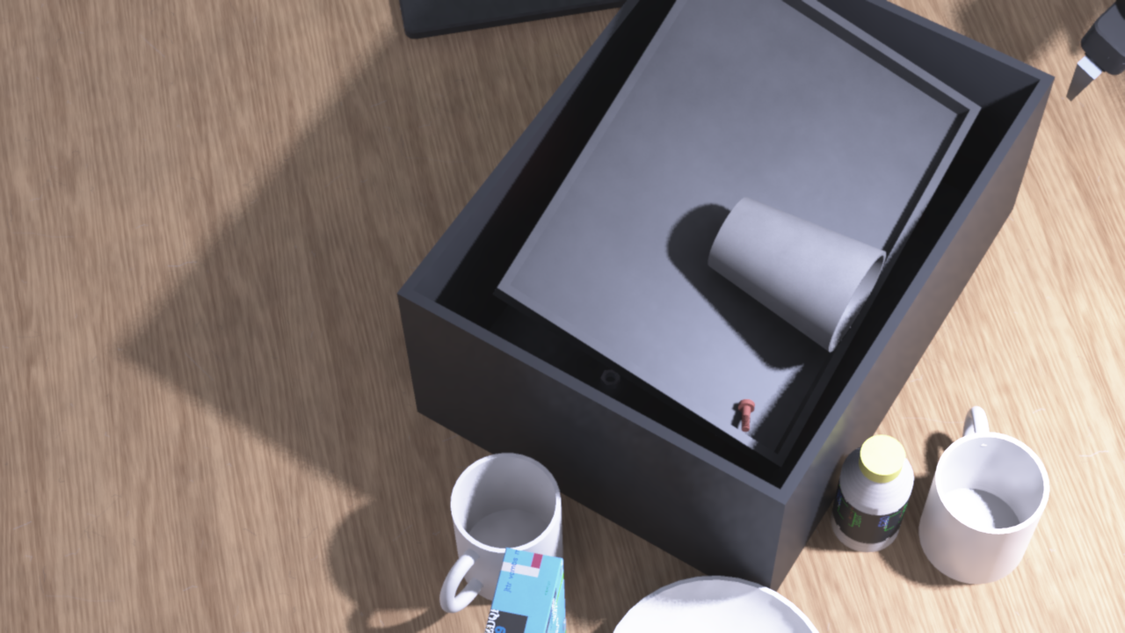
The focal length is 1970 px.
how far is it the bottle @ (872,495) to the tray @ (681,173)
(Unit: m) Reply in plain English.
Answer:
About 0.26 m, straight-line.
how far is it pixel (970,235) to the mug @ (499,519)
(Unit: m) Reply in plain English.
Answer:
About 0.40 m, straight-line.
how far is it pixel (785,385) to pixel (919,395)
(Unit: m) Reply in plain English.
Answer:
About 0.15 m, straight-line.
